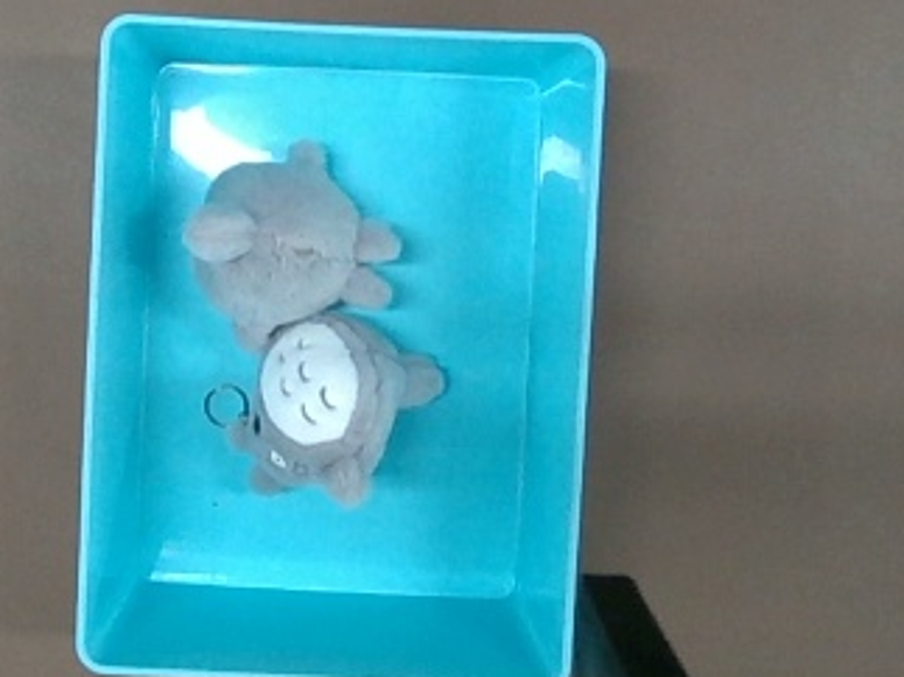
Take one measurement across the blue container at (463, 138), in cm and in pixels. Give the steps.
Real span ≈ 24.6 cm
Opposite edges: (90, 343), (585, 366)
Apparent span = √((585 - 90)² + (366 - 343)²) = 496 px
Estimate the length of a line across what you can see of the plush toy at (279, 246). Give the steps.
Real span ≈ 9.1 cm
Opposite edges: (197, 278), (359, 217)
Apparent span = √((359 - 197)² + (278 - 217)²) = 173 px
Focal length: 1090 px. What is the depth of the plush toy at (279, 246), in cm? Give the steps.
Depth = focal length · real span / apparent span = 1090 · 9.1 / 173 = 57.3 cm
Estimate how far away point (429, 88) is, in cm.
62.1
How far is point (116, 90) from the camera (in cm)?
53.3
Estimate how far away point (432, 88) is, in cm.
62.1
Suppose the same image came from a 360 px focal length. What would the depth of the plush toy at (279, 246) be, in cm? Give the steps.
Depth = focal length · real span / apparent span = 360 · 9.1 / 173 = 18.9 cm
